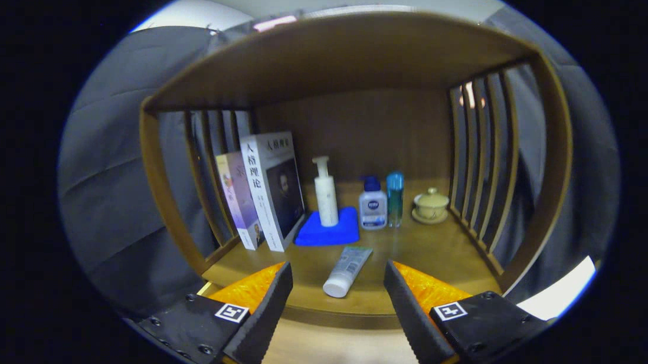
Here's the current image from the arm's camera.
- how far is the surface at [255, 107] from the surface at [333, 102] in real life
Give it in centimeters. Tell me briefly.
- The straight-line distance between the surface at [333, 102] and the surface at [255, 107] is 21.4 centimeters.
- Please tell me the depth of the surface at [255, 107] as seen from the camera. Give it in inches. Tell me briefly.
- The estimated depth of the surface at [255, 107] from the camera is 18.9 inches.
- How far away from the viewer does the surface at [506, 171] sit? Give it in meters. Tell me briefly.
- The depth of the surface at [506, 171] is 0.187 meters.
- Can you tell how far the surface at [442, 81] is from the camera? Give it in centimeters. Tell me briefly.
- From the lens, the surface at [442, 81] is about 29.0 centimeters away.
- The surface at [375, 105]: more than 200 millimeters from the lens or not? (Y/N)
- Y
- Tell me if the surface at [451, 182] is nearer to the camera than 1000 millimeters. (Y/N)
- Y
